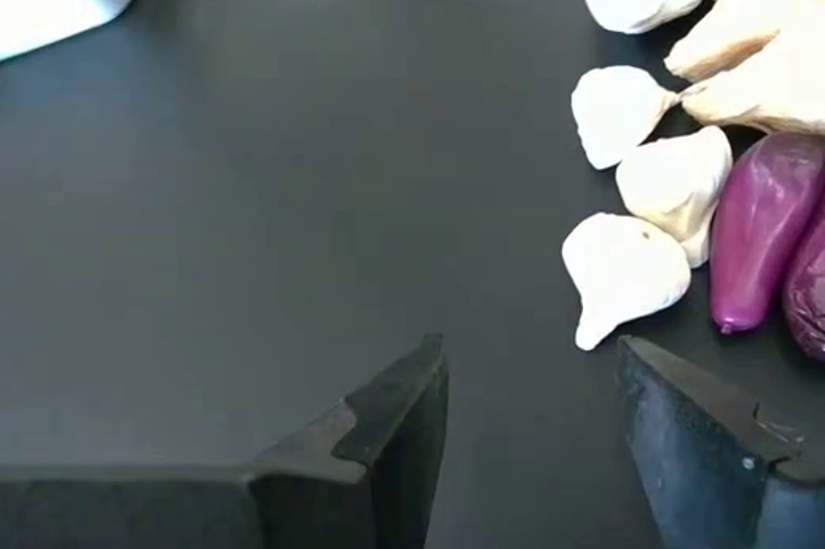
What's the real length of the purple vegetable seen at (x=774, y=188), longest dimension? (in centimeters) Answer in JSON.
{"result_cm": 5.4}

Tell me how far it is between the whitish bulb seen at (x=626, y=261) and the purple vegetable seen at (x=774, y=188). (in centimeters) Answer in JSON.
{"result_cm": 4.1}

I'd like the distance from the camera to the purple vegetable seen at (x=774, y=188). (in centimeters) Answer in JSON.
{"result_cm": 13.1}

